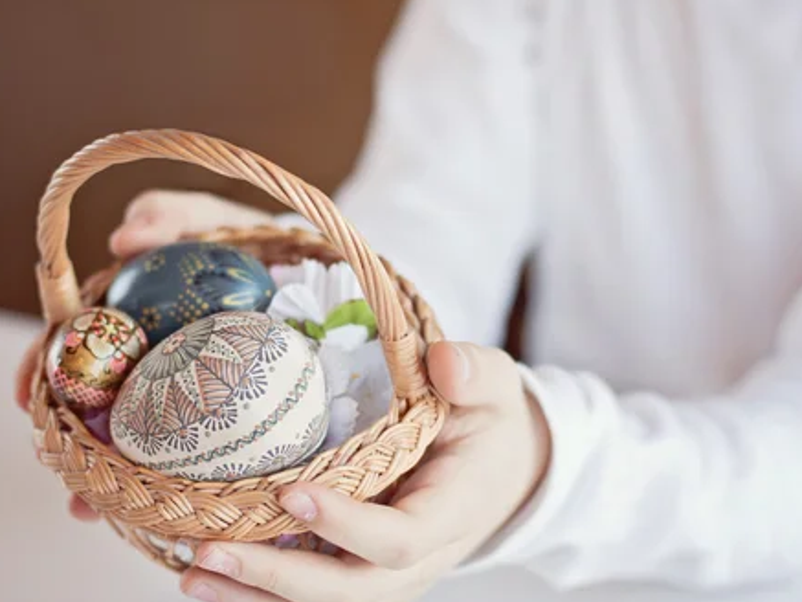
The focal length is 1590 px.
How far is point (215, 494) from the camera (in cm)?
48.8
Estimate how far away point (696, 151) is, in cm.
74.5
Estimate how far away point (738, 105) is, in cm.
71.9
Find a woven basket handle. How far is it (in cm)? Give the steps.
Position in the image: (246, 171)
Opposite edges: (55, 175), (393, 289)
Size in the image = √((393 − 55)² + (289 − 175)²) = 357 px
True size ≈ 10.9 cm
Depth = focal length × true size / size in the image = 1590 × 10.9 / 357 = 48.5 cm
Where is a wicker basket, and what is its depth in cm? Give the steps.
Position in the image: (245, 498)
Opposite edges: (127, 134), (303, 531)
Size in the image = √((303 − 127)² + (531 − 134)²) = 434 px
True size ≈ 13.4 cm
Depth = focal length × true size / size in the image = 1590 × 13.4 / 434 = 49.1 cm
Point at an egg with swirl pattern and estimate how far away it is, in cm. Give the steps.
Position in the image: (189, 285)
Opposite edges: (107, 296), (270, 276)
Size in the image = √((270 − 107)² + (296 − 276)²) = 164 px
True size ≈ 5.8 cm
Depth = focal length × true size / size in the image = 1590 × 5.8 / 164 = 56.2 cm
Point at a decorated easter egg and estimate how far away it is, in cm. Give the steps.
Position in the image: (224, 401)
Opposite edges: (111, 426), (323, 377)
Size in the image = √((323 − 111)² + (426 − 377)²) = 218 px
True size ≈ 6.9 cm
Depth = focal length × true size / size in the image = 1590 × 6.9 / 218 = 50.3 cm
